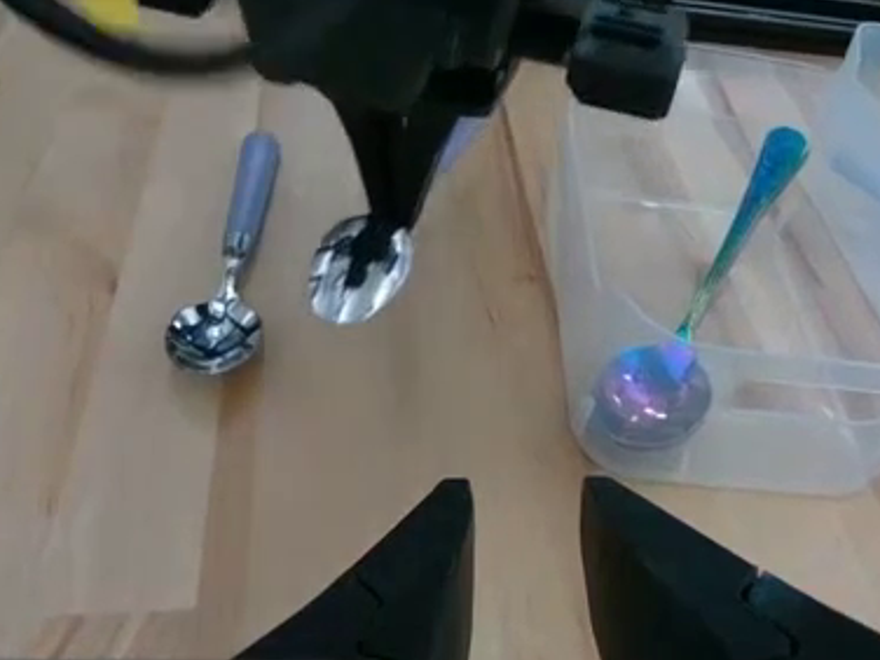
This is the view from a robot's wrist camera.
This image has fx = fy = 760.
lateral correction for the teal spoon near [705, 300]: right
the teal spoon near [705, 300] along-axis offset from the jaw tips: 24.3 centimetres
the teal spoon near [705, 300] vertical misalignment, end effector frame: 3.5 centimetres down
